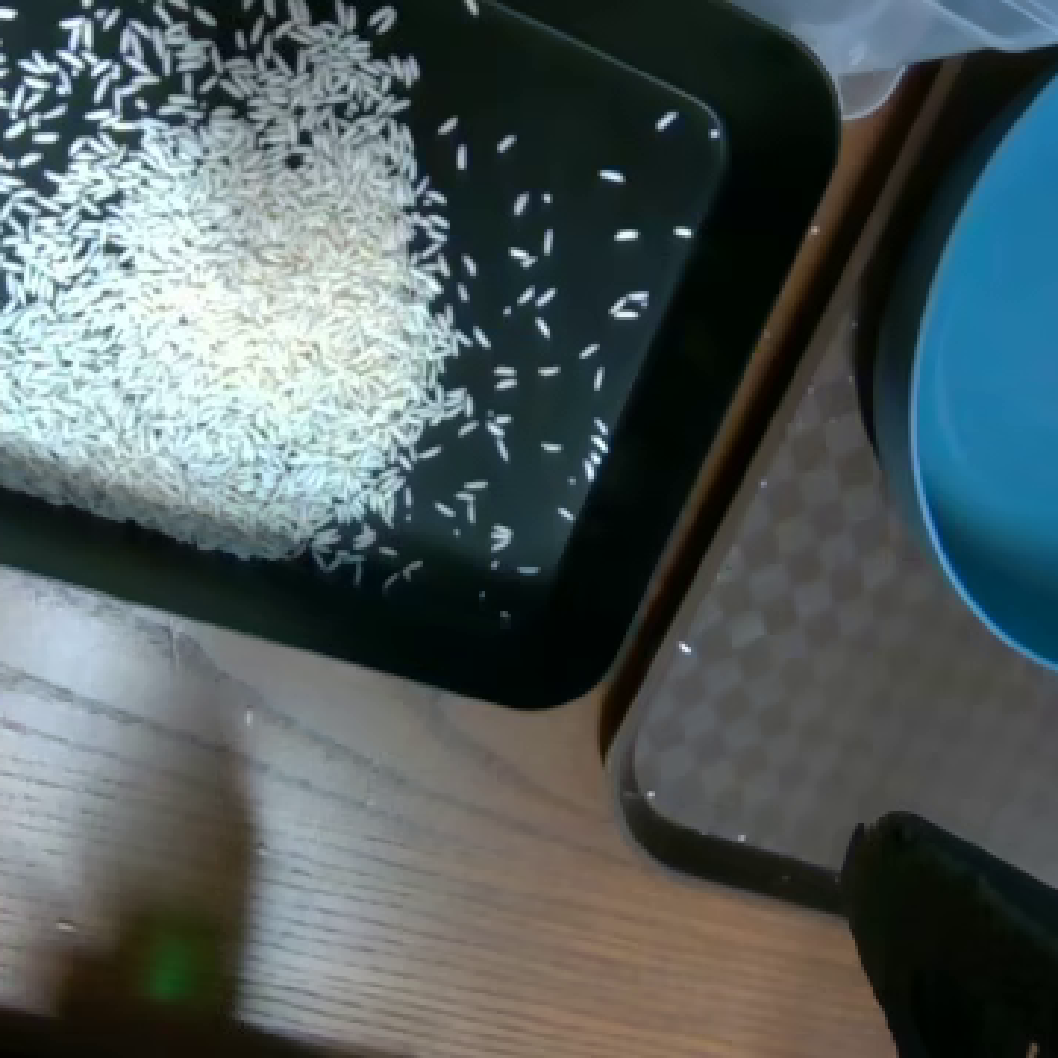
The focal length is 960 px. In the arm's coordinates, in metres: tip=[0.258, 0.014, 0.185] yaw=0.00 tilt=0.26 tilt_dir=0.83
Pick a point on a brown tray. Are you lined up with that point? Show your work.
Brown tray: pixel (836, 706)
Spot straight below the gripper: (288, 474)
Error right in the image ≈ 0.189 m
Error up in the image ≈ -0.088 m
Image right, in the arm's axes = (cos(yaw), sin(yaw)) = (cos(0.00), sin(0.00)) = (1.000, 0.000)
Image up, in the arm's axes = (-sin(yaw), cos(yaw)) = (0.000, 1.000)
Move = error right × image right + error up × image up = 0.189 × (1.000, 0.000) + (-0.088) × (0.000, 1.000) = (0.189, -0.088) m
New position = tip + move = (0.258, 0.014) + (0.189, -0.088) = (0.447, -0.074) m
Length of the move = √(0.189² + (-0.088)²) = 0.208 m
Lined up (within 0.02 m)? 0.208 ≥ 0.02, so no
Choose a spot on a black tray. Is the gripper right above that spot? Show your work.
Black tray: pixel (556, 72)
Spot straight below the gripper: (288, 474)
Error right in the image ≈ 0.074 m
Error up in the image ≈ 0.111 m
Image right, in the arm's axes = (cos(yaw), sin(yaw)) = (cos(0.00), sin(0.00)) = (1.000, 0.000)
Image up, in the arm's axes = (-sin(yaw), cos(yaw)) = (0.000, 1.000)
Move = error right × image right + error up × image up = 0.074 × (1.000, 0.000) + 0.111 × (0.000, 1.000) = (0.074, 0.111) m
New position = tip + move = (0.258, 0.014) + (0.074, 0.111) = (0.332, 0.125) m
Length of the move = √(0.074² + 0.111²) = 0.133 m
Lined up (within 0.02 m)? 0.133 ≥ 0.02, so no
